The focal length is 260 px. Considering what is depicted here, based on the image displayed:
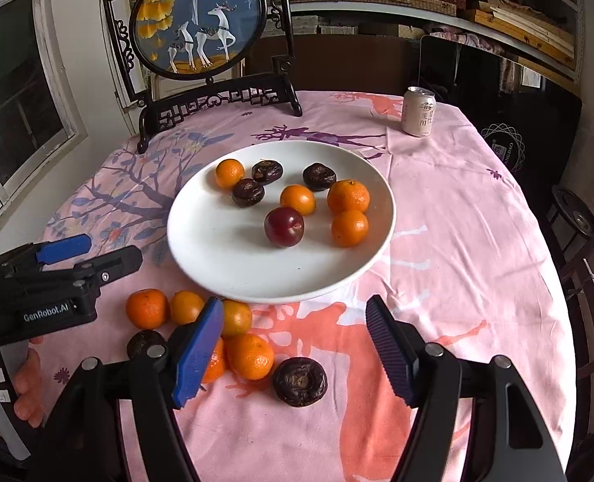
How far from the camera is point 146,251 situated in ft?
0.913

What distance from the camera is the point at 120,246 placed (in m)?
0.290

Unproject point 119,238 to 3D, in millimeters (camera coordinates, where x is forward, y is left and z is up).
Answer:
(299, 252, 2)

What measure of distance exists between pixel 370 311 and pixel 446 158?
0.358m

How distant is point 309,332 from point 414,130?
0.413m

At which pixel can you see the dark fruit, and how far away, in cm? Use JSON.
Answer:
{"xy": [300, 381], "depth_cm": 16.4}

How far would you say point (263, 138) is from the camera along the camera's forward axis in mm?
433

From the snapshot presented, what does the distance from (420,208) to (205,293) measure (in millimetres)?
266

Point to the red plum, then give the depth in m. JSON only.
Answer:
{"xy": [283, 226], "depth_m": 0.241}

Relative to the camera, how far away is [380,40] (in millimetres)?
805

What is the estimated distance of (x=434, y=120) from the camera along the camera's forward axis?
18.44 inches

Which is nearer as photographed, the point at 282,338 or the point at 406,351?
the point at 406,351

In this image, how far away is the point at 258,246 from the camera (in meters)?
0.267

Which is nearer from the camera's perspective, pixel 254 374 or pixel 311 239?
pixel 254 374

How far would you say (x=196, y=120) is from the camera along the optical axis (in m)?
0.548

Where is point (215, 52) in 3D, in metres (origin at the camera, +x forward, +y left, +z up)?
(0.423, 0.179, 0.413)

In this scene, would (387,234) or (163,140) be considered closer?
(387,234)

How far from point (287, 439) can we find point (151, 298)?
6.57 inches

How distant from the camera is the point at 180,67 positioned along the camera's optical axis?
42.4 cm
